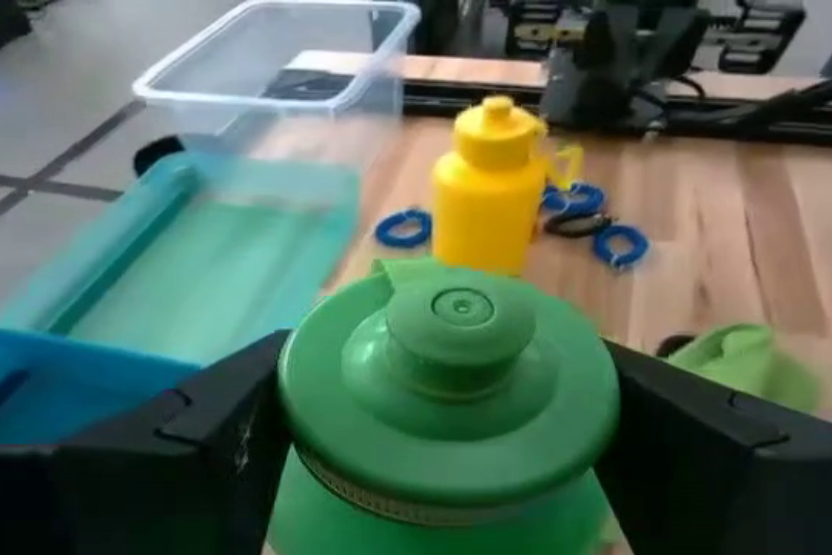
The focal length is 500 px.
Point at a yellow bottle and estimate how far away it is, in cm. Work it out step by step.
Location: (490, 176)
Edges: (440, 159), (537, 214)
Apparent size = √((537 − 440)² + (214 − 159)²) = 112 px
Physical size ≈ 9.3 cm
Depth = focal length × physical size ÷ apparent size = 500 × 9.3 ÷ 112 = 41.5 cm
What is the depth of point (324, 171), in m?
0.564
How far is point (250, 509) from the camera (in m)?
0.076
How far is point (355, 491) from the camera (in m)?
0.075
